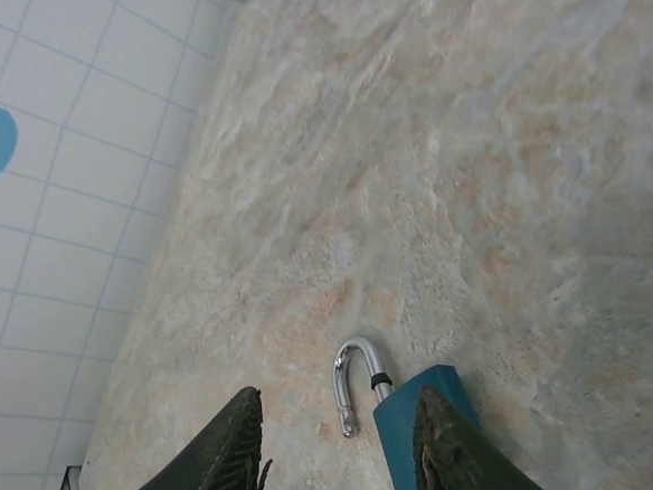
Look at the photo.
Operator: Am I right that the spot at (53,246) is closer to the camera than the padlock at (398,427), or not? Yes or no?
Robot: No
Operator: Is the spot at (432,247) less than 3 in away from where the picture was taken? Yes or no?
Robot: No
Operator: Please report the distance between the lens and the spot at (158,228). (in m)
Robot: Approximately 0.573 m
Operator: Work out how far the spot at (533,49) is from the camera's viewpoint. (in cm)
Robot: Approximately 16.1 cm
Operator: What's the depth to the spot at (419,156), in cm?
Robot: Approximately 19.5 cm
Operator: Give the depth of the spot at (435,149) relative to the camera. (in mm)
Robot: Approximately 188 mm
